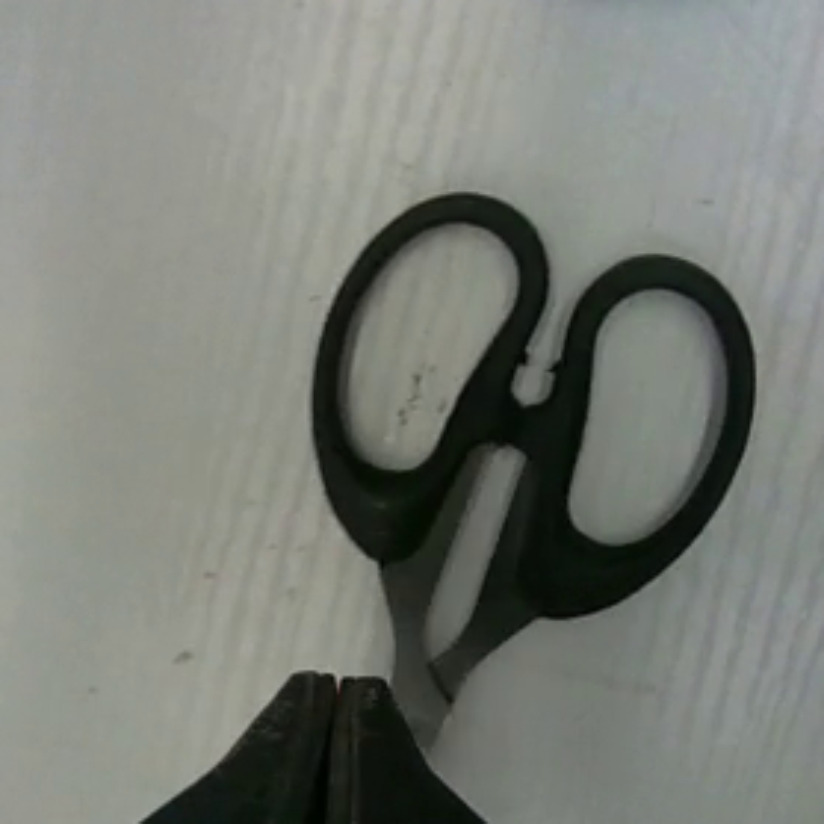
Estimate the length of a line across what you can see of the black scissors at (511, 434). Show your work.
True size ≈ 6.2 cm
Endpoints: (371, 242), (630, 595)
Size in pixels = sqrt((630 - 371)^2 + (595 - 242)^2) = 438 px
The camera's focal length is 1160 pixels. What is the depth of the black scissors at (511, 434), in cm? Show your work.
Depth = focal length * true size / size in pixels = 1160 * 6.2 / 438 = 16.4 cm
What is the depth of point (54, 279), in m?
0.17
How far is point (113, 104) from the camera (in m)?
0.16
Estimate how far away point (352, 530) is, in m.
0.17
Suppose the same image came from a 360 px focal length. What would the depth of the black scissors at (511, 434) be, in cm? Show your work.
Depth = focal length * true size / size in pixels = 360 * 6.2 / 438 = 5.1 cm
